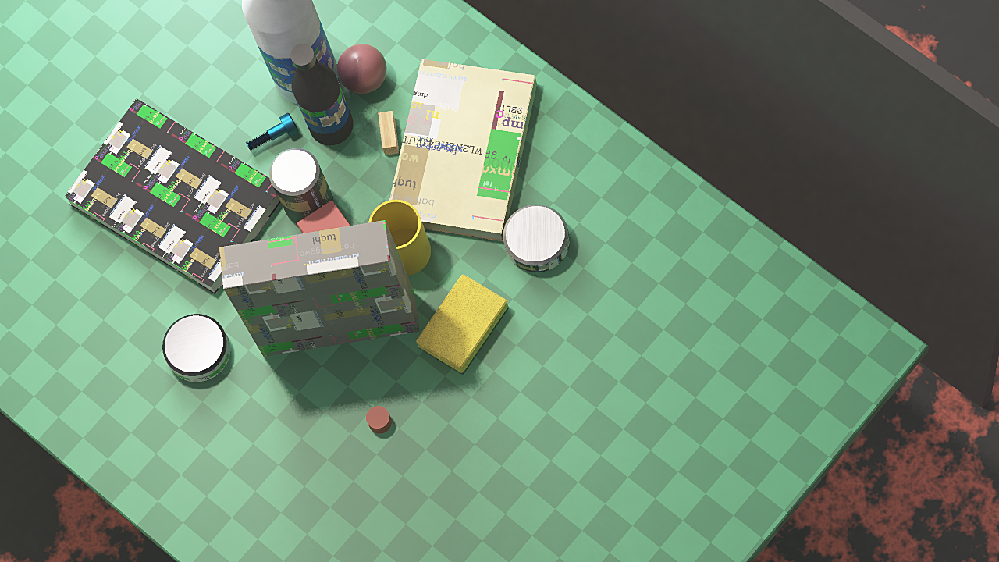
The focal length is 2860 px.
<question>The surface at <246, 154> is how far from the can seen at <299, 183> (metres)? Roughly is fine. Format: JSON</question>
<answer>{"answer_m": 0.2}</answer>
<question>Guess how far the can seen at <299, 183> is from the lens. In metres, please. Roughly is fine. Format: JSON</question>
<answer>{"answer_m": 3.7}</answer>
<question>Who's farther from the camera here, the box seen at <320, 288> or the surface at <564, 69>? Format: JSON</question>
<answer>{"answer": "surface at <564, 69>"}</answer>
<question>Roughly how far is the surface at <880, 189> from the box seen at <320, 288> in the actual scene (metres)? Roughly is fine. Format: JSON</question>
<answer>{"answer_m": 0.8}</answer>
